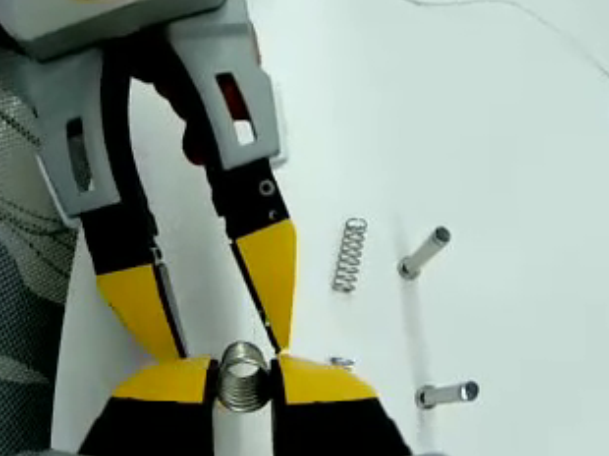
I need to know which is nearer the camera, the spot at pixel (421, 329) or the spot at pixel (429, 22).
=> The spot at pixel (421, 329)
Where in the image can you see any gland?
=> Not in frame
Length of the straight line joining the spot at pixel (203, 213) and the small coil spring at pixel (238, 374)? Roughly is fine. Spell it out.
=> Nineteen centimetres
